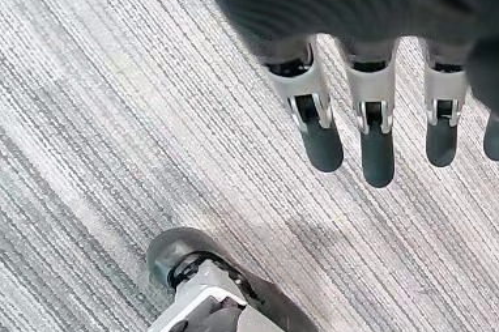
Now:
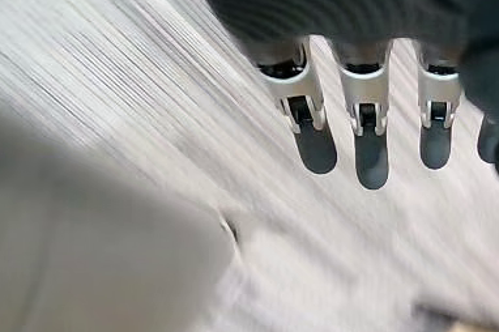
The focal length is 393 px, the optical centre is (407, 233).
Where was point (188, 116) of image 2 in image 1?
[306, 213]
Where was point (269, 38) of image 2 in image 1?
on the gripper
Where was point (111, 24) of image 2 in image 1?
[254, 109]
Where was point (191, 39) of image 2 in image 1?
hidden
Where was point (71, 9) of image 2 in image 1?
[219, 90]
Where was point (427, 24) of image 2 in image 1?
on the gripper
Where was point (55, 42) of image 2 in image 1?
[194, 120]
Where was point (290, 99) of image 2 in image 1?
on the gripper
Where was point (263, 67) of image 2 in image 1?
on the gripper
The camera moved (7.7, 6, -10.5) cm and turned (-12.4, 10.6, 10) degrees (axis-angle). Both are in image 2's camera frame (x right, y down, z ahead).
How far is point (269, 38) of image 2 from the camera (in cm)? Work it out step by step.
Match in image 1: it moves with the camera, so can't triangulate
Depth ≈ 8.4 cm
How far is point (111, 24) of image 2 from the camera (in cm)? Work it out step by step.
Match in image 1: (254, 109)
Lens distortion: small
Without the rotation = (254, 109) rotated by (12.4, -10.6, -10) degrees = (109, 30)
Disparity in y = 30 − 24 = 6 px, too small to triangulate
Depth ≈ 45.6 cm
